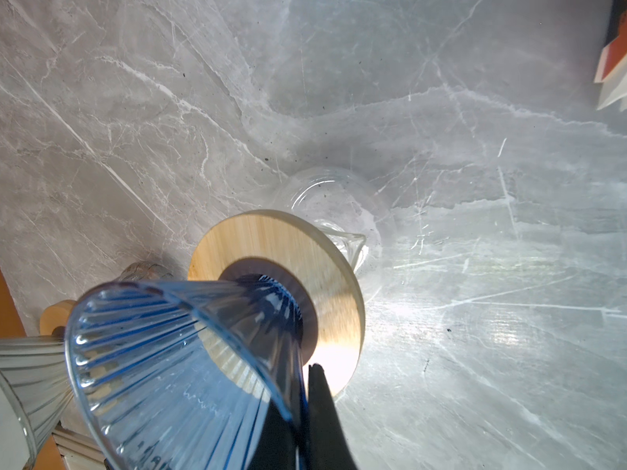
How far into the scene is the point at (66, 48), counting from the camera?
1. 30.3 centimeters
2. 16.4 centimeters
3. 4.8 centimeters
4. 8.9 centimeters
1.
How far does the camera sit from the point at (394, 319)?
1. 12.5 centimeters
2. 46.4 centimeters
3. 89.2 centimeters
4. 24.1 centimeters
4.
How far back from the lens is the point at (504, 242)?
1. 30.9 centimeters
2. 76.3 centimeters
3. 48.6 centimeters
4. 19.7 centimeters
4.
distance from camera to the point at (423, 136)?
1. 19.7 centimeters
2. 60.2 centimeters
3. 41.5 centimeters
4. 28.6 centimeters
1.
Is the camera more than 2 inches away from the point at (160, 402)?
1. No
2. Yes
2.
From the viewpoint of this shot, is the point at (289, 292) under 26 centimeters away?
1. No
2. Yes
2.
